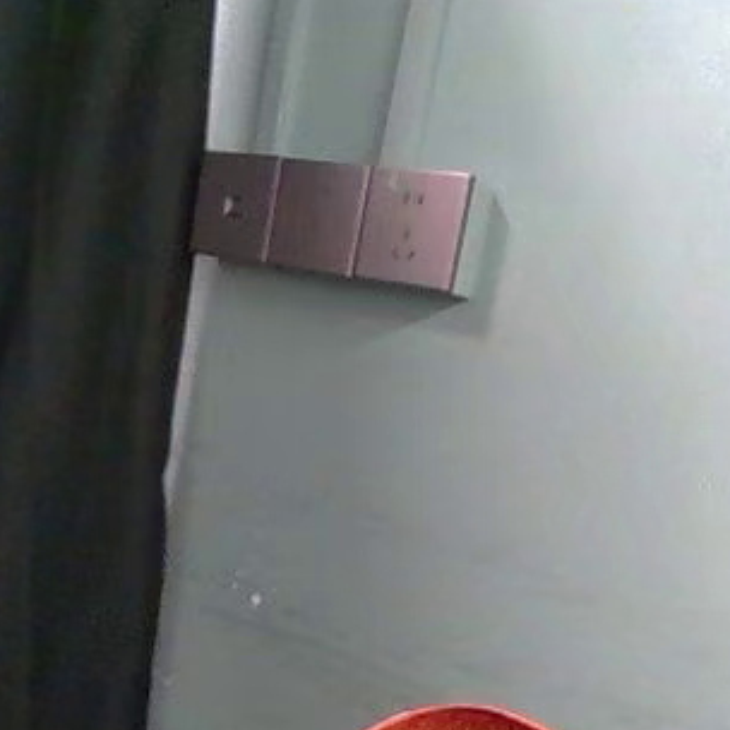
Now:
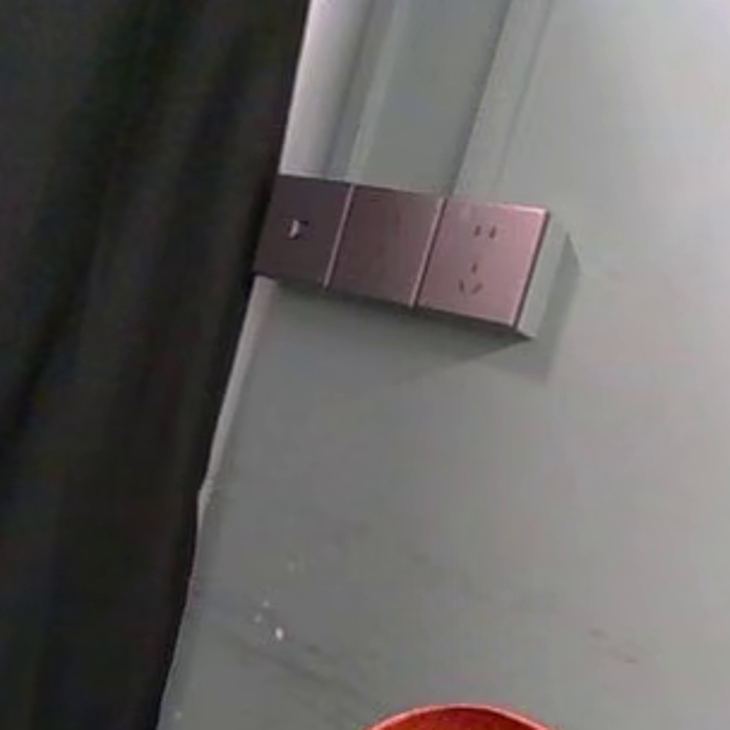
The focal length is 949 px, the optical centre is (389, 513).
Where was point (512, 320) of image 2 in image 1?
[447, 284]
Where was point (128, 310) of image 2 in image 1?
[73, 303]
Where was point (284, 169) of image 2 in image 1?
[211, 146]
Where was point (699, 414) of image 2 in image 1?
[632, 364]
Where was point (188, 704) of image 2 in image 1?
[177, 674]
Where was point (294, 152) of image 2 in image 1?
[218, 129]
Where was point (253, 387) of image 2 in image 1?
[204, 364]
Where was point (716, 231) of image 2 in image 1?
[635, 184]
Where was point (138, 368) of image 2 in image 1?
[89, 359]
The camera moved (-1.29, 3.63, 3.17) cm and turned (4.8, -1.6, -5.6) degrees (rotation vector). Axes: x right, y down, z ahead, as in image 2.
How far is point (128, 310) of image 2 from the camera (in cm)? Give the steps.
In image 1: (73, 303)
Lens distortion: small
Without the rotation = (73, 303) rotated by (-4.8, 1.6, 5.6) degrees = (124, 359)
Disparity in y = 359 - 310 = 49 px
Pixels from centre = 359 - 513 = -154 px
Depth = (focal length · move down - pixels from centre · move ahead) / disparity = (949 · 3.63 - (-154) · 3.17) / 49 = (3444.87 - (-488.18)) / 49 = 3933.05 / 49 = 80.3 cm
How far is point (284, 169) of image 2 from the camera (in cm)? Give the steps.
In image 1: (211, 146)
Lens distortion: small
Without the rotation = (211, 146) rotated by (-4.8, 1.6, 5.6) degrees = (275, 222)
Disparity in y = 222 - 169 = 53 px
Pixels from centre = 222 - 513 = -291 px
Depth = (focal length · move down - pixels from centre · move ahead) / disparity = (949 · 3.63 - (-291) · 3.17) / 53 = (3444.87 - (-922.47)) / 53 = 4367.34 / 53 = 82.4 cm
